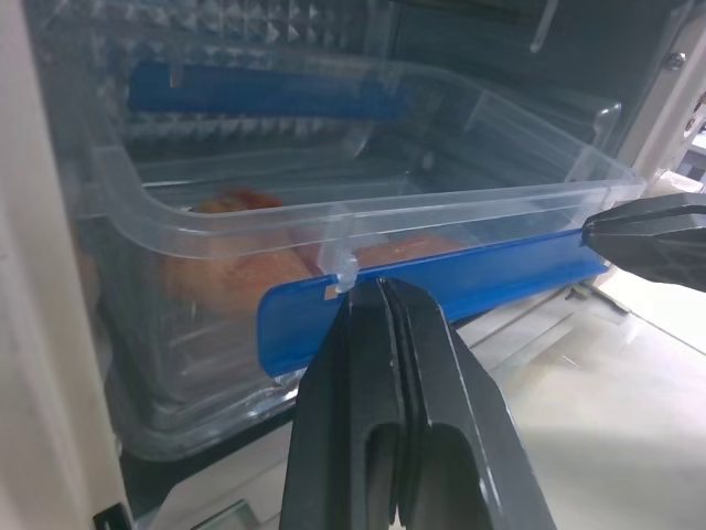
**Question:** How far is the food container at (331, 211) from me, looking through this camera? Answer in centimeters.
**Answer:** 10.1 centimetres.

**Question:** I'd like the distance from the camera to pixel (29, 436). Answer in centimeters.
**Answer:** 8.5 centimetres.

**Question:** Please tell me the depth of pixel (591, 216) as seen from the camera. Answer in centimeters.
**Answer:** 16.7 centimetres.

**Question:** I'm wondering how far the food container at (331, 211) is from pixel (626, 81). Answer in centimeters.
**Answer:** 20.8 centimetres.

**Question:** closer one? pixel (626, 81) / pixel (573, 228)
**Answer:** Pixel (573, 228).

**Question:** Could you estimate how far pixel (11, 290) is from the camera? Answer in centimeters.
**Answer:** 7.0 centimetres.

